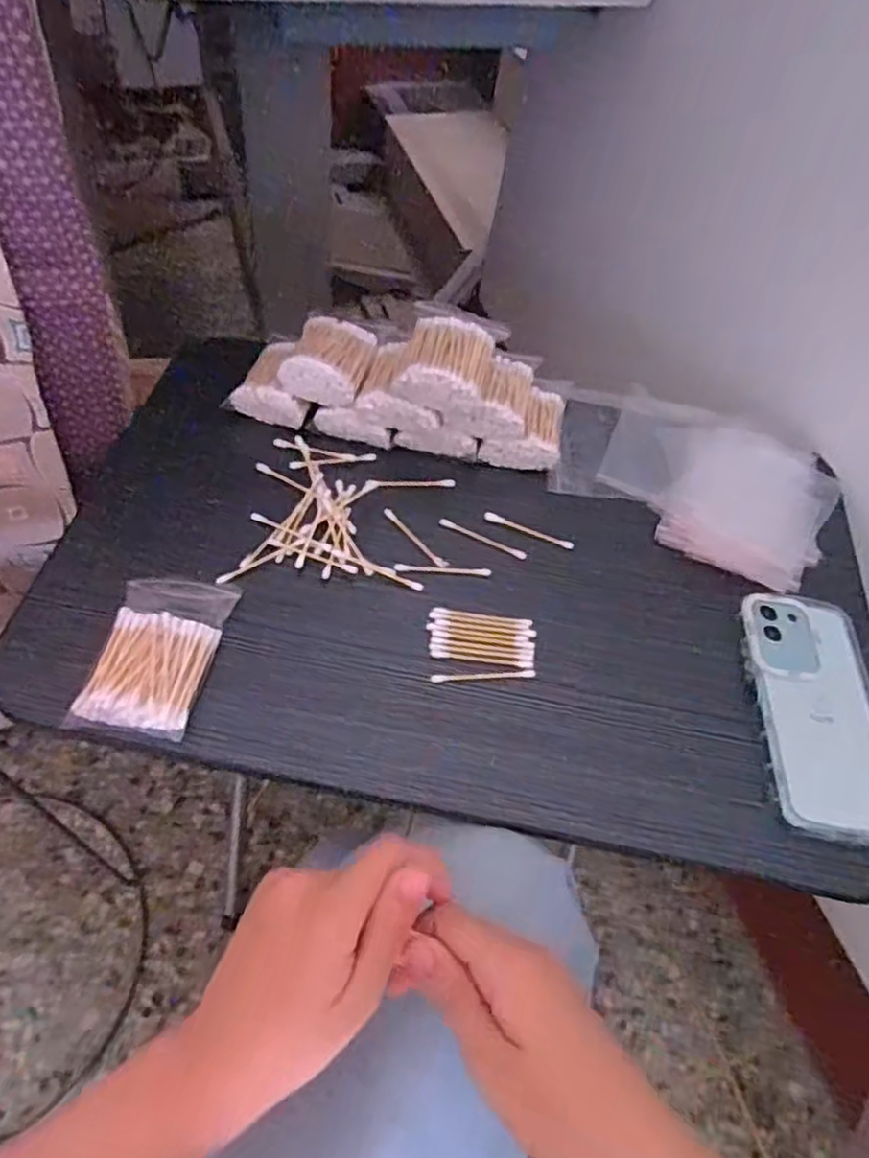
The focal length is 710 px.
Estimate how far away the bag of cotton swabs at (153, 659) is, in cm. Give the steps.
Endpoints: (187, 578), (125, 731)
Real size ≈ 10.3 cm
Size in pixels = √((187 − 125)² + (731 − 578)²) = 165 px
Depth = focal length × real size ÷ size in pixels = 710 × 10.3 ÷ 165 = 44.3 cm
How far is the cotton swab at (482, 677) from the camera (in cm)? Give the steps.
Endpoints: (428, 680), (536, 674)
Real size ≈ 7.1 cm
Size in pixels = √((536 − 428)² + (680 − 674)²) = 108 px
Depth = focal length × real size ÷ size in pixels = 710 × 7.1 ÷ 108 = 46.7 cm
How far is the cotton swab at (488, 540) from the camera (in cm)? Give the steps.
Endpoints: (439, 520), (526, 558)
Real size ≈ 7.2 cm
Size in pixels = √((526 − 439)² + (558 − 520)²) = 95 px
Depth = focal length × real size ÷ size in pixels = 710 × 7.2 ÷ 95 = 53.8 cm
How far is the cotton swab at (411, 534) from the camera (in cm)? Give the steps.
Endpoints: (383, 510), (445, 567)
Real size ≈ 6.3 cm
Size in pixels = √((445 − 383)² + (567 − 510)²) = 84 px
Depth = focal length × real size ÷ size in pixels = 710 × 6.3 ÷ 84 = 53.2 cm
